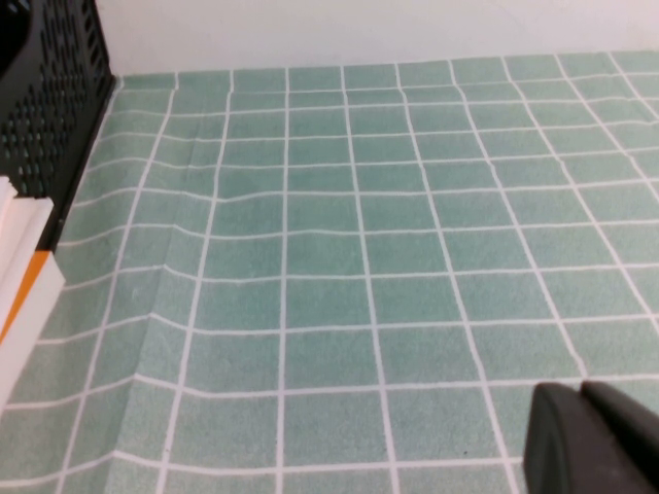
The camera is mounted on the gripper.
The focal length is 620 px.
(1) Need the closer of the spot at pixel (x=638, y=325) and the spot at pixel (x=262, y=472) to the camera.
Solution: spot at pixel (x=262, y=472)
(2) How far is the spot at pixel (x=638, y=325) away from the spot at pixel (x=226, y=406)? I need it in meters. Roughly is fine. Digits only.
Solution: 0.21
(3) What's the distance from my viewpoint to the spot at pixel (x=569, y=325)? I need it in meters. Roughly is fine. Digits only.
Solution: 0.33
(4) What distance separates the spot at pixel (x=340, y=167) from the spot at pixel (x=73, y=365)? I need it in meters. Roughly is fine. Digits only.
Solution: 0.22
